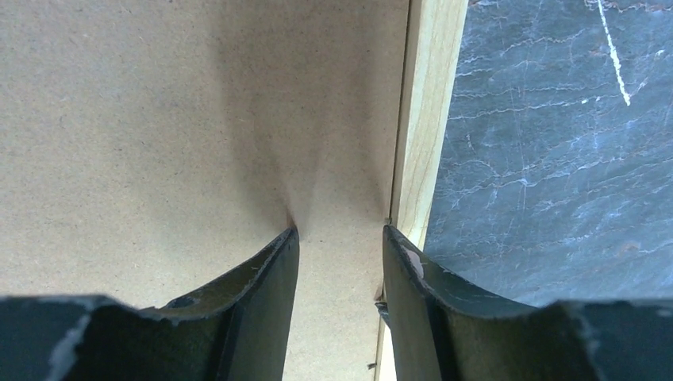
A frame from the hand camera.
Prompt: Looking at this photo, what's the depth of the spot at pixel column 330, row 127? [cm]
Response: About 12.6 centimetres from the camera.

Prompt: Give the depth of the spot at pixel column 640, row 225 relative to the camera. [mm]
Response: 230 millimetres.

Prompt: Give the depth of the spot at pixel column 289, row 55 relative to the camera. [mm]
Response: I'd estimate 109 millimetres.

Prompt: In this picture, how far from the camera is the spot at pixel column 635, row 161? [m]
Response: It's 0.188 metres away.

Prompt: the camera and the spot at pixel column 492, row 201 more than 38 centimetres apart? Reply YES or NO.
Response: NO

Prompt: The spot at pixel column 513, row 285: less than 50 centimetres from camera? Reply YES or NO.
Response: YES

